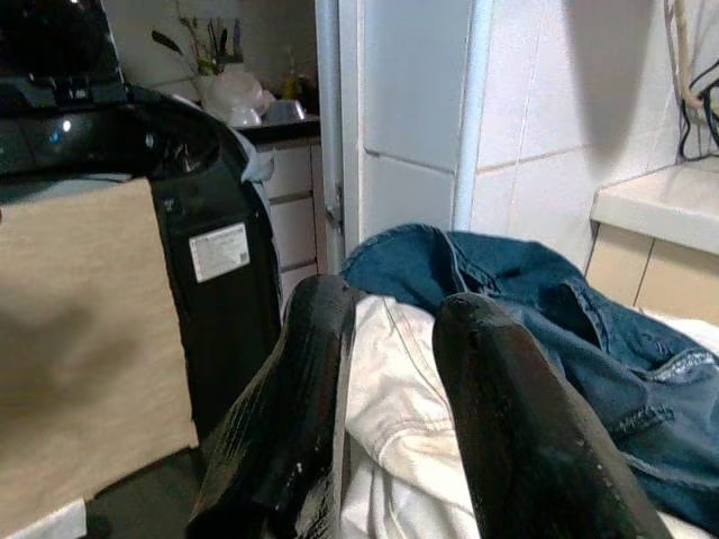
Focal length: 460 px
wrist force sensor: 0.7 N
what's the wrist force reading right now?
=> 0.7 N
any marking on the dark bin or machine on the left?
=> Yes, there's a white label with small print stuck on its side.
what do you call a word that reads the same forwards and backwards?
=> It's called a palindrome.
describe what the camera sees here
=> Two black gripper fingers point at a pile of blue and white clothes, with a black machine or bin and a tan panel on the left and a tiled wall and counter behind.
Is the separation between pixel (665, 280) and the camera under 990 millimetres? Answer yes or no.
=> yes
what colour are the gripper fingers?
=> black
